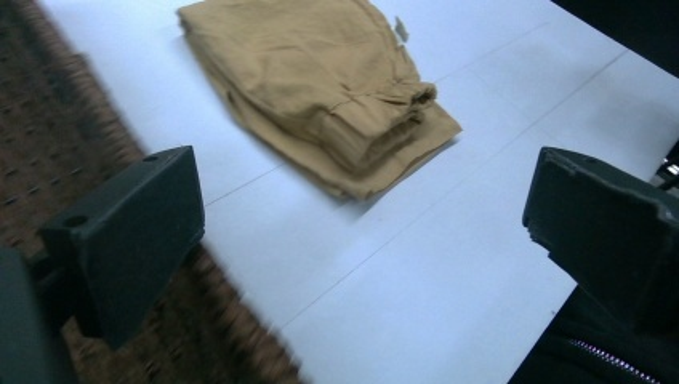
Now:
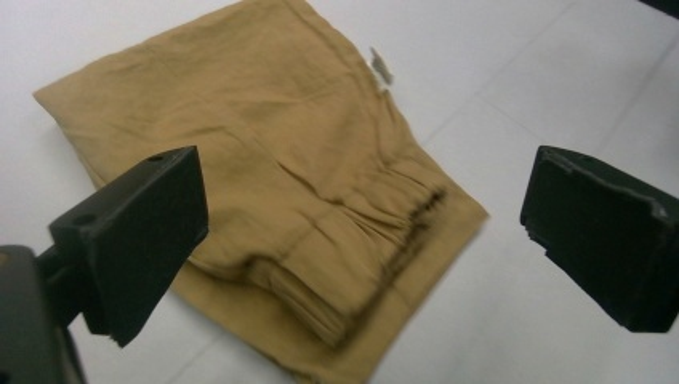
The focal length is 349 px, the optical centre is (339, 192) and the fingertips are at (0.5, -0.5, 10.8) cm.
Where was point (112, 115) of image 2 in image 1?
[225, 28]
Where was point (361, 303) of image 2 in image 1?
[378, 132]
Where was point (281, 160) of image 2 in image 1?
[330, 72]
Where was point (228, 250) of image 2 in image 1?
[298, 104]
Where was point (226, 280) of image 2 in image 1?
[291, 131]
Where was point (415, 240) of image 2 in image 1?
[411, 130]
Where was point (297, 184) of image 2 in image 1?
[340, 85]
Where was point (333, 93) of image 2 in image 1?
[367, 41]
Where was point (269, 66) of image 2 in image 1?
[325, 21]
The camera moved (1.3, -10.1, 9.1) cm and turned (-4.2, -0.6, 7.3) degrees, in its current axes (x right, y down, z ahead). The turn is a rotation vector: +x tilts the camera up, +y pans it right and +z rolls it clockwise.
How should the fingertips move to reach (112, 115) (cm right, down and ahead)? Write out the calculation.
Match in image 1: (225, 28)
Lens distortion: small
With the camera's turn undone = (225, 28) rotated by (4.2, 0.6, -7.3) degrees = (203, 13)
Parallax in y = 13 - 115 = -102 px
Pixels from centre = 13 - 192 = -179 px
Depth = (focal length · move down - pixels from centre · move ahead) / parallax = (349 · (-10.1) - (-179) · 9.1) / (-102) = (-3524.9 - (-1628.9)) / (-102) = -1896 / (-102) = 18.6 cm
Right of the camera ≈ -12.3 cm
Down from the camera ≈ -4.1 cm
Offset = (right, down, depth) - fingertips = (-12.3, -4.1, 18.6) - (0.5, -0.5, 10.8) = (-12.8, -3.6, 7.8) cm
Would the fingertips close on that exact spot? no
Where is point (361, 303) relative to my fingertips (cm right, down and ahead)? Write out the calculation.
Match in image 1: (378, 132)
Lens distortion: small
With the camera's turn undone = (378, 132) rotated by (4.2, 0.6, -7.3) degrees = (373, 100)
Parallax in y = 100 - 303 = -203 px
Pixels from centre = 100 - 192 = -92 px
Depth = (focal length · move down - pixels from centre · move ahead) / parallax = (349 · (-10.1) - (-92) · 9.1) / (-203) = (-3524.9 - (-837.2)) / (-203) = -2687.7 / (-203) = 13.2 cm
Right of the camera = (x - centre x) · depth / focal length = (361 - 339) · 13.2 / 349 = 0.8 cm
Down from the camera = (y - centre y) · depth / focal length = (303 - 192) · 13.2 / 349 = 4.2 cm
Offset = (right, down, depth) - fingertips = (0.8, 4.2, 13.2) - (0.5, -0.5, 10.8) = (0.3, 4.7, 2.4) cm
Would the fingertips close on that exact spot? no
